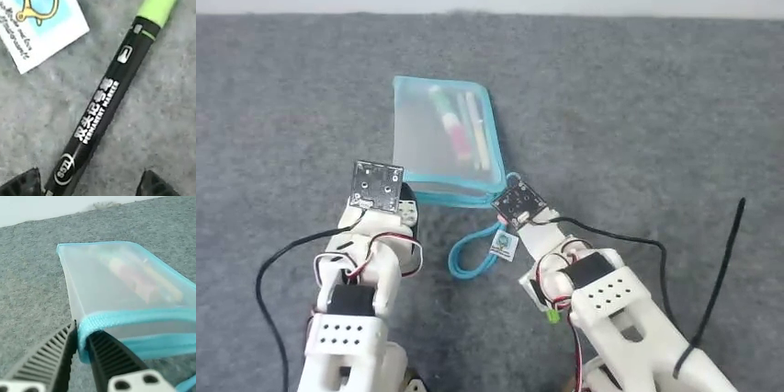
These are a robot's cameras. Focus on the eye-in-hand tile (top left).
the black marker @ (105, 117) depth value (millimeters):
131
measured depth of the surface at (7, 173) (millimeters):
134
depth at the surface at (76, 66) (millimeters):
134
camera range to the surface at (56, 116) (millimeters):
135
camera depth of the surface at (167, 115) (millimeters):
141
measured depth of the surface at (95, 106) (millimeters):
131
